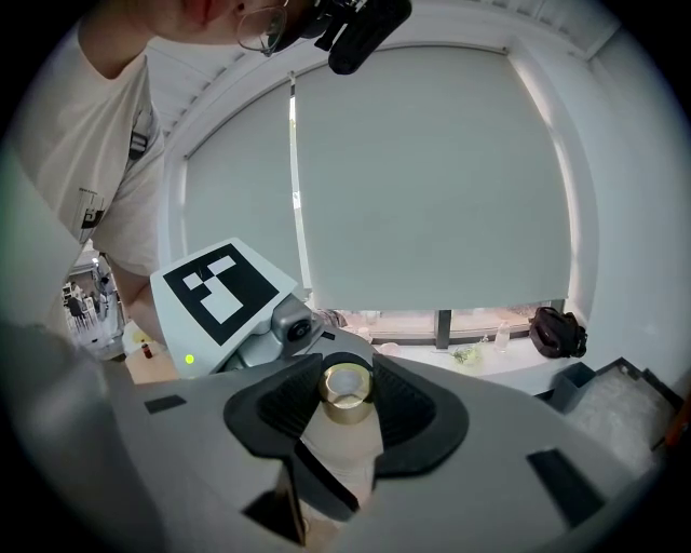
### Estimate depth: point (x=321, y=237).
1) 206.0 cm
2) 415.6 cm
3) 102.1 cm
4) 838.5 cm
3

### Given point (x=379, y=238) and point (x=339, y=305), return the one farther from the camera.
1) point (x=379, y=238)
2) point (x=339, y=305)
2

### I want to know how far point (x=338, y=284) is from the camera.
1) 228.7 cm
2) 104.3 cm
2

### what depth is point (x=473, y=162) at
1) 116.1 cm
2) 66.2 cm
2

### For this image, determine the depth of point (x=405, y=322).
1) 12.4 cm
2) 26.1 cm
3) 54.9 cm
4) 115.8 cm
4

